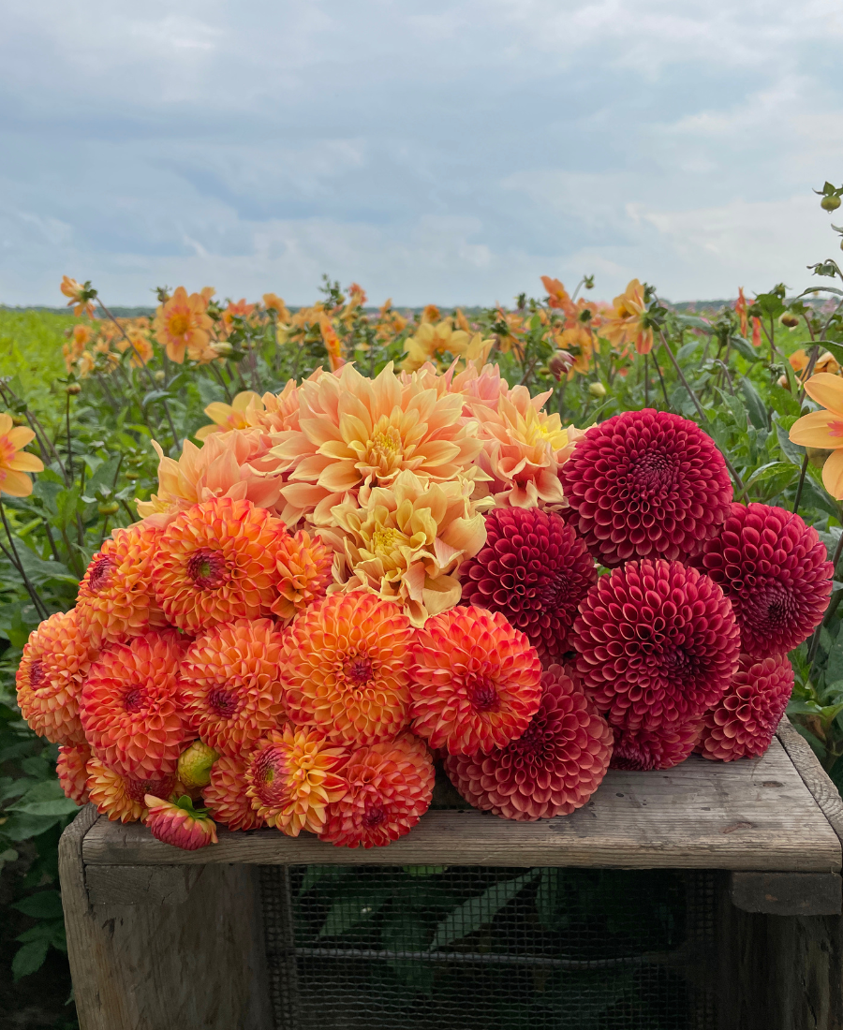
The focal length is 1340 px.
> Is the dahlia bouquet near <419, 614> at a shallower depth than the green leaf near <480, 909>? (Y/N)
Y.
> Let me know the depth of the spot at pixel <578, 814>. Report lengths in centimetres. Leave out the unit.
77.2
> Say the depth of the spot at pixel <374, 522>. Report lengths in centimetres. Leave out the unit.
77.3
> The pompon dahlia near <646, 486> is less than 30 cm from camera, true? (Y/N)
N.
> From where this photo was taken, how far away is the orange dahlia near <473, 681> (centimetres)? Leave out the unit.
71.6
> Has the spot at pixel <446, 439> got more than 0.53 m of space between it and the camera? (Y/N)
Y.
